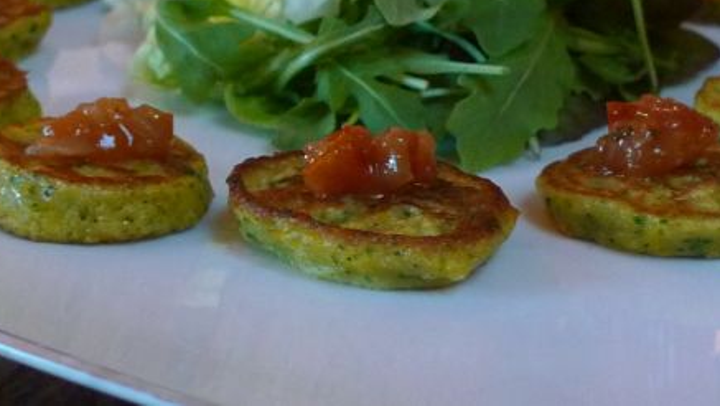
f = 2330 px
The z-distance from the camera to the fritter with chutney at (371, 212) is 17.9 inches.
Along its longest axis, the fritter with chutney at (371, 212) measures 2.2 inches.
